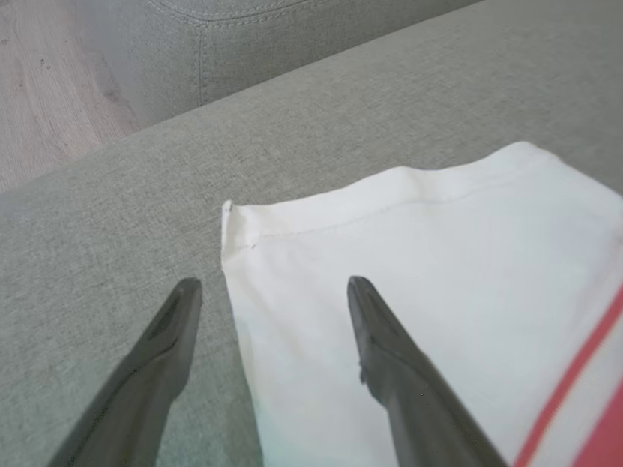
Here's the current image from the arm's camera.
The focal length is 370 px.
> Which is the closer of the two, the surface at 129,109 or the surface at 285,123?
The surface at 285,123.
> Find the distance between the surface at 115,435 and the camera. No need to be exact. Don't use digits.
Six centimetres.
> Please tell me whether the surface at 523,9 or the surface at 468,160 is farther from the camera.
The surface at 523,9.
> Work out how far the surface at 544,226 is from the camera's viewpoint. No need to be exact. Don't use digits.
Fourteen centimetres.
